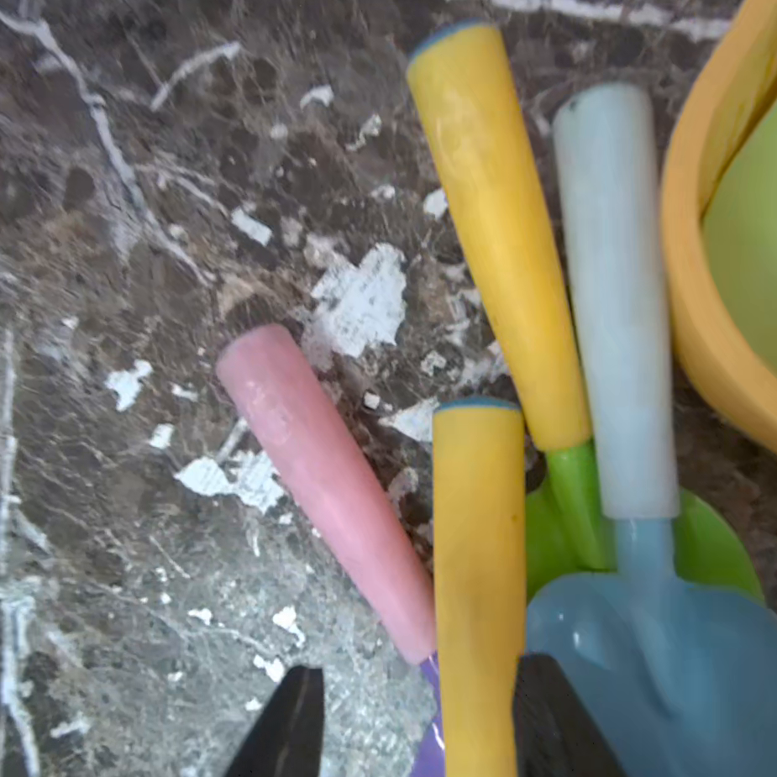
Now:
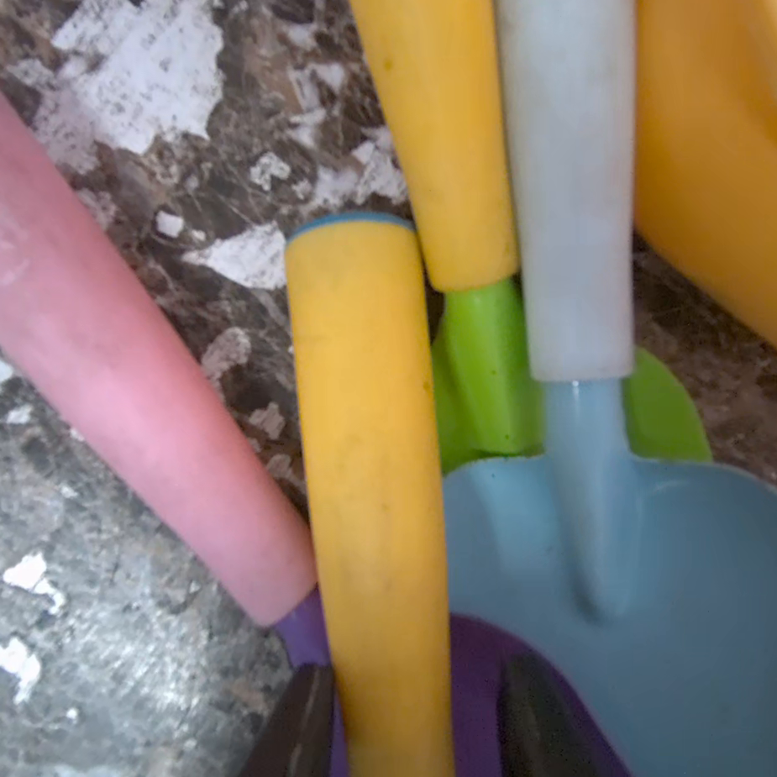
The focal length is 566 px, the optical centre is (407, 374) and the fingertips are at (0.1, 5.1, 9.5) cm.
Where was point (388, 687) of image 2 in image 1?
[474, 723]
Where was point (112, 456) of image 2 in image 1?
[332, 547]
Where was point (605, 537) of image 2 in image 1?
[662, 640]
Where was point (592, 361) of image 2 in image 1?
[642, 506]
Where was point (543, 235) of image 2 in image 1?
[602, 417]
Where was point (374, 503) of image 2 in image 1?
[471, 590]
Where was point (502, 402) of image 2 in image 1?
[590, 530]
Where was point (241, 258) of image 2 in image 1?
[414, 421]
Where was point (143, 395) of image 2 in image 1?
[344, 507]
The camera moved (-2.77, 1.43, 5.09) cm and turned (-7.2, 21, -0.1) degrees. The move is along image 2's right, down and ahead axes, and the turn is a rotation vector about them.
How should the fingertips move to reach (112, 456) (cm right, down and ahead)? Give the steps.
In image 1: (332, 547)
Lens distortion: small, but non-square pixels can throw off triangulation
Depth: about 9.7 cm
Right of the camera = (x - centre x) * depth / focal length = (112 - 407) * 9.7 / 566 = -5.1 cm
Down from the camera = (y - centre y) * depth / focal length = (456 - 374) * 9.7 / 566 = 1.4 cm
From the fingertips = (right, down, depth) - fingertips = (-5.1, 1.4, 9.7) - (0.1, 5.1, 9.5) = (-5.2, -3.7, 0.2) cm
Is that point where the fingertips would close? no
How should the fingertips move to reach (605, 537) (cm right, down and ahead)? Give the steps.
In image 1: (662, 640)
Lens distortion: small
With the camera's turn undone = (662, 640) rotated by (7.2, -21, 0.1) degrees = (433, 539)
Shift in x = 433 - 605 = -172 px
Pixels from centre = 433 - 407 = 26 px
Depth = (focal length * move right - pixels from centre * move ahead) / shift = (566 * (-2.77) - 26 * 5.09) / (-172) = (-1567.82 - 132.34) / (-172) = -1700.16 / (-172) = 9.9 cm
Right of the camera: about 3.5 cm
Down from the camera: about 2.6 cm
From the fingertips = (right, down, depth) - fingertips = (3.5, 2.6, 9.9) - (0.1, 5.1, 9.5) = (3.4, -2.5, 0.4) cm
Is that point where the fingertips would close? no
